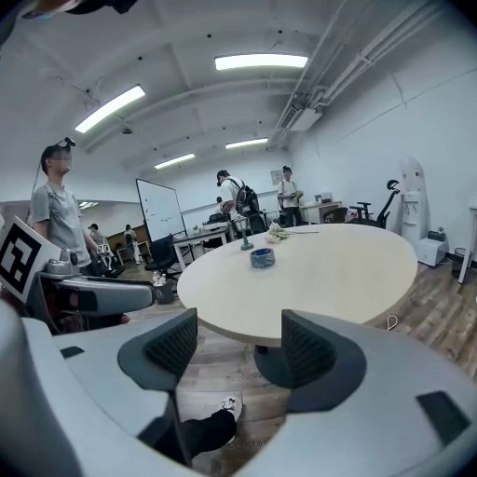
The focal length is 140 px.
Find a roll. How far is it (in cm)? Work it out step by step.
Pixel: (260, 258)
Opposite edges: (250, 258), (274, 258)
Apparent size = 274 - 250 = 24 px
Physical size ≈ 8.6 cm
Depth = focal length · physical size / apparent size = 140 · 8.6 / 24 = 50.2 cm
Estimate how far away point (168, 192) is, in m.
2.500
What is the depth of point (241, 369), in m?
0.773
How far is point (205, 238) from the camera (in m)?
1.904
